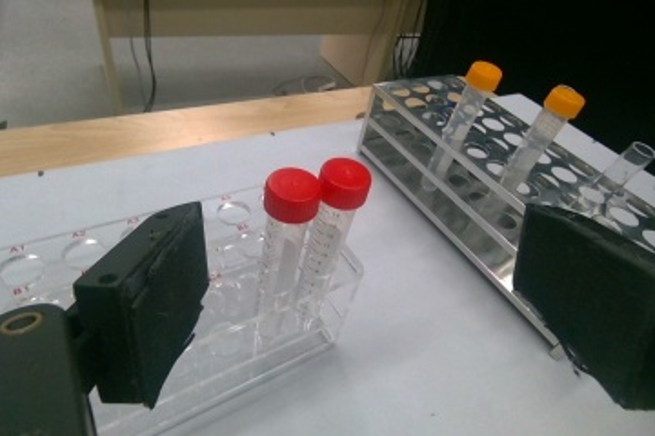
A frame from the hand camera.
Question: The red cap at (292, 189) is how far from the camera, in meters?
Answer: 0.142 m

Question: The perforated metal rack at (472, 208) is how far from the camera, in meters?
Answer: 0.288 m

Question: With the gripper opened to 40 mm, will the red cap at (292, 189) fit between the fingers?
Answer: yes

